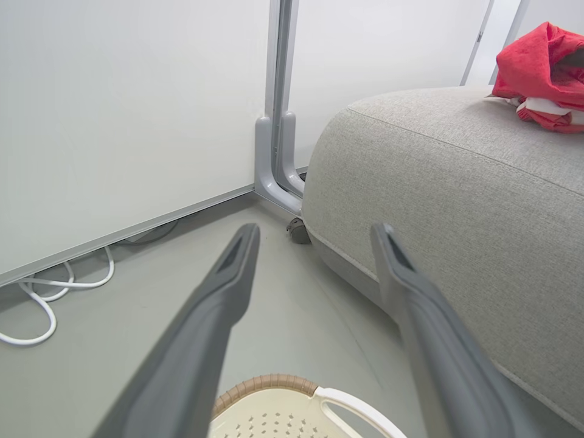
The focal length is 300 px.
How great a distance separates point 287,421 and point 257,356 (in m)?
0.172

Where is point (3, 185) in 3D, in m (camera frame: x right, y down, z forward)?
(-0.368, -0.042, 0.399)

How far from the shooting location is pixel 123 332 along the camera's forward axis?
18.72 inches

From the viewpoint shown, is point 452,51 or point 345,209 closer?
point 345,209

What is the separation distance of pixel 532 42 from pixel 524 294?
273mm

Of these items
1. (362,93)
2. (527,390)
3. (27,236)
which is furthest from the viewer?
(362,93)

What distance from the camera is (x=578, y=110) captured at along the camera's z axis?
27.7cm

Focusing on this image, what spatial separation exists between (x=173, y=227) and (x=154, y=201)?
0.423ft

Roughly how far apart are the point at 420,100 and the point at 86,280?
0.623 metres

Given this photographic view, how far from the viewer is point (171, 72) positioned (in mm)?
473

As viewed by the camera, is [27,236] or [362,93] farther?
[362,93]

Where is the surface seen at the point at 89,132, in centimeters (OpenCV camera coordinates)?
(-28.5, -12.2, 43.7)

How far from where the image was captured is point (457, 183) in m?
0.305

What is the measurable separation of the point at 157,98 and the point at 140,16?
112 millimetres

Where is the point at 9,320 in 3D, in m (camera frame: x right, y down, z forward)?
(-0.426, 0.154, 0.475)

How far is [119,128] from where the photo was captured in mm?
461

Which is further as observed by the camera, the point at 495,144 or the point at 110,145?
the point at 110,145

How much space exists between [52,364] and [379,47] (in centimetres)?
94.3

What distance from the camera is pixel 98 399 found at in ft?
1.300

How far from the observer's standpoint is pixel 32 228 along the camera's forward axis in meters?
0.446

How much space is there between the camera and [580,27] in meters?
0.847

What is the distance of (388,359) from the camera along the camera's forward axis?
0.456 metres

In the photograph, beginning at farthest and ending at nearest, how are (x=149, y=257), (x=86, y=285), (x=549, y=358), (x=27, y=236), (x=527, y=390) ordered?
(x=149, y=257)
(x=86, y=285)
(x=27, y=236)
(x=527, y=390)
(x=549, y=358)
